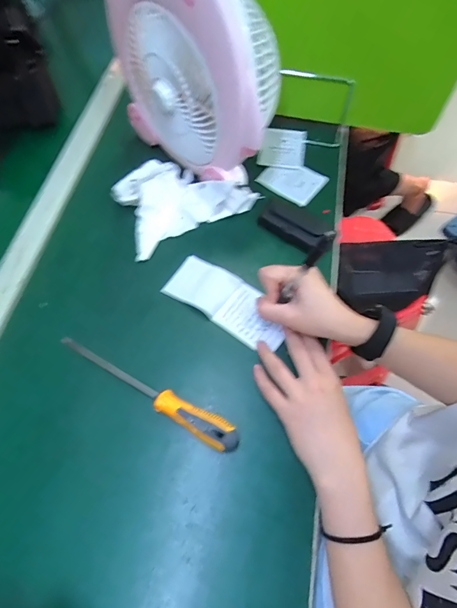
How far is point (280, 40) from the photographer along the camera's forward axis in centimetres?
45.2

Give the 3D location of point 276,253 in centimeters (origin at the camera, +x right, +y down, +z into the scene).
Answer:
(6.6, -7.1, 50.9)

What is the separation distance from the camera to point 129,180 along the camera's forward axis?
511mm

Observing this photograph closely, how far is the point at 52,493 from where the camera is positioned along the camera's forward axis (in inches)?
14.60

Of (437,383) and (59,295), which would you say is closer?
(437,383)

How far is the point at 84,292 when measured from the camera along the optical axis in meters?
0.465

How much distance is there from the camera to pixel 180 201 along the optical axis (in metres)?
0.520

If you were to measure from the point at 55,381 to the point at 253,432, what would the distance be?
23.5 cm

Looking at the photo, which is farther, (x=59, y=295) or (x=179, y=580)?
(x=59, y=295)

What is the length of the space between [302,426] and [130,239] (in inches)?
12.79

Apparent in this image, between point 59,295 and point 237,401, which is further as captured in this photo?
point 59,295

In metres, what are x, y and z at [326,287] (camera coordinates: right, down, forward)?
(0.108, -0.019, 0.401)

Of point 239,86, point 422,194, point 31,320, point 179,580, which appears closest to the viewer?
point 179,580

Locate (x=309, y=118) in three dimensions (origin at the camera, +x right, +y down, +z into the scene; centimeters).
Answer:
(12.9, -29.7, 58.2)

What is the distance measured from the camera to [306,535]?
35.1 cm

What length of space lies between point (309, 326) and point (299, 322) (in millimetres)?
12

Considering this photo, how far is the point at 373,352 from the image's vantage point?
1.356 ft

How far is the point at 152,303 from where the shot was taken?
1.522 ft

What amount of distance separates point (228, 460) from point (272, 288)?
0.190 metres

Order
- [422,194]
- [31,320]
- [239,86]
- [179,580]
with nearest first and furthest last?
1. [179,580]
2. [239,86]
3. [31,320]
4. [422,194]

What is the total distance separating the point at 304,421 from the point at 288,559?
12.8 cm

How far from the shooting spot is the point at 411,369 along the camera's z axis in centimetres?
41.5

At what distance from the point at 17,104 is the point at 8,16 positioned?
109mm
